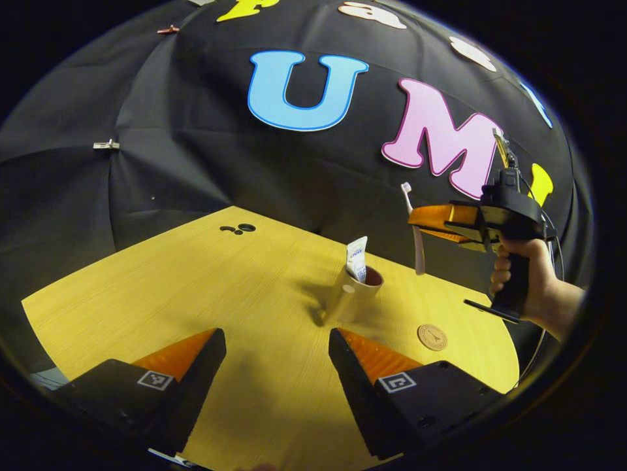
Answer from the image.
How much larger is the depth of the black cloth wall seen at [189, 170] than that of the yellow wood-grain desk seen at [228, 288]? Roughly is fine. Answer: 235 mm
Please report the distance between the lens and the spot at pixel [191, 296]. Roughly is fine. Answer: 274 mm
distance camera the spot at pixel [272, 268]
Roughly is fine. Answer: 420 mm
How far apart, point to point, are the yellow wood-grain desk seen at [228, 288] and the spot at pixel [401, 170]? Roughly is fine. Answer: 514 mm
i need the depth for the spot at pixel [401, 170]
Roughly is fine. Answer: 499 mm
Give an estimate of the distance between the black cloth wall seen at [189, 170] and the spot at pixel [191, 296]. Roughly is fine. Answer: 499 mm
Q: distance between the spot at pixel [387, 127] and the spot at pixel [290, 120]? Roughly is fine. Answer: 255 mm
closer one? the spot at pixel [252, 250] / the spot at pixel [203, 191] Answer: the spot at pixel [252, 250]
